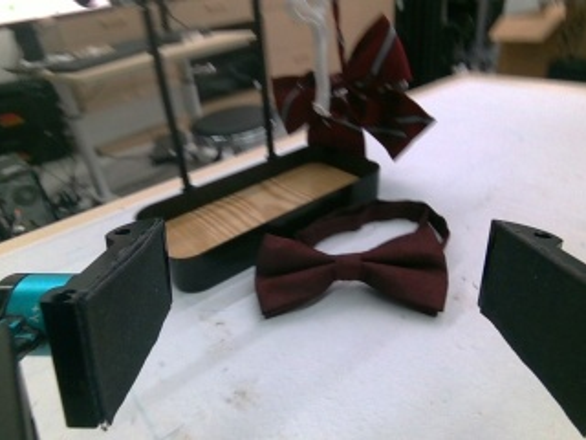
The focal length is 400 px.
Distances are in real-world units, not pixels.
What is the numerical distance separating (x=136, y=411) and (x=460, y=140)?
42.2 centimetres

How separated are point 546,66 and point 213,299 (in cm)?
227.9

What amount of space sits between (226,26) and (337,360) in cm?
263.2

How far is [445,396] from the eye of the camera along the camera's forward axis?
0.194m

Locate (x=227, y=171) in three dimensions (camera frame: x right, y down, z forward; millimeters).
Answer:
(-78, -58, 476)

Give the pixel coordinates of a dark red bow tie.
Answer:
(354, 266)

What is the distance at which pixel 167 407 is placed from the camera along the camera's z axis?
20.4cm

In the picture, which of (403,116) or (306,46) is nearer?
(403,116)

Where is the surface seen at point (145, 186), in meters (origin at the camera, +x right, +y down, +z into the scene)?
(-0.762, -0.175, 2.036)

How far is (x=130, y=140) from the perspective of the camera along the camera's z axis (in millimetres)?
2213

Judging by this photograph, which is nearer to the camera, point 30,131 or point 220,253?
point 220,253

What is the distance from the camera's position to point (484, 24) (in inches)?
120.98

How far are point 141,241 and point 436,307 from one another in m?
0.198

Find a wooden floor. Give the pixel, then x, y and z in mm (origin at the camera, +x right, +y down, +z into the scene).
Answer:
[264,206], at (-25, -12, 354)

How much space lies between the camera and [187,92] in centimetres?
192.2

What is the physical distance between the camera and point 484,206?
1.108 feet

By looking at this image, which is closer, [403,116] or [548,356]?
[548,356]

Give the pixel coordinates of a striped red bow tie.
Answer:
(359, 96)

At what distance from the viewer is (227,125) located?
1339mm

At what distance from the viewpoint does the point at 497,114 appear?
1.711 feet
